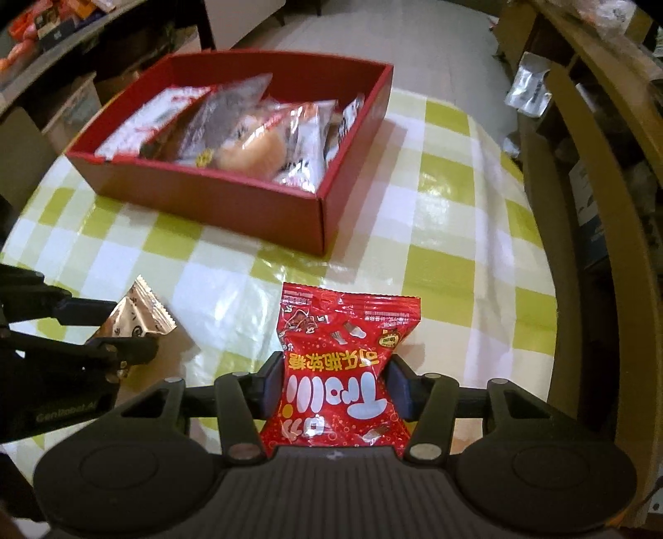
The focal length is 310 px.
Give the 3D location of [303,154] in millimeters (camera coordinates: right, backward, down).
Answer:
(-24, -235, -110)

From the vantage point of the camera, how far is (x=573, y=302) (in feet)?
1.211

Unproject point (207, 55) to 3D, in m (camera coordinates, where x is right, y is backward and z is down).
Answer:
(-0.145, -0.259, -0.267)

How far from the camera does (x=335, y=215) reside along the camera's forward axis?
0.703 feet

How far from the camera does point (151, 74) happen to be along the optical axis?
0.256m

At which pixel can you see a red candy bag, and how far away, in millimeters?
(343, 360), 138 millimeters

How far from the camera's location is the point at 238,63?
0.265 m

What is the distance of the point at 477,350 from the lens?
7.93 inches

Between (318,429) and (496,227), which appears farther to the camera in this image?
(496,227)

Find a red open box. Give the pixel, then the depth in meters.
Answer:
[232,208], 0.202 meters

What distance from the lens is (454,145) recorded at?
0.927ft

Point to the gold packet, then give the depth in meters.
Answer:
(136,315), 0.175 meters

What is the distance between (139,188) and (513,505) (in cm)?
29.6

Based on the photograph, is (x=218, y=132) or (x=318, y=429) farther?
(x=218, y=132)

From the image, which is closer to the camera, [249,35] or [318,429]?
[318,429]

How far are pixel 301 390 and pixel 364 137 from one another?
7.71 inches

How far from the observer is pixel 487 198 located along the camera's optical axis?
0.259m

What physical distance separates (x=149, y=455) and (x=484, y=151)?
37.0cm

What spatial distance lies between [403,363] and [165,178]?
0.199m

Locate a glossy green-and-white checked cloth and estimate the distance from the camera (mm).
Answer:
[436, 232], 238 mm

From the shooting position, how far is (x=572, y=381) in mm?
320
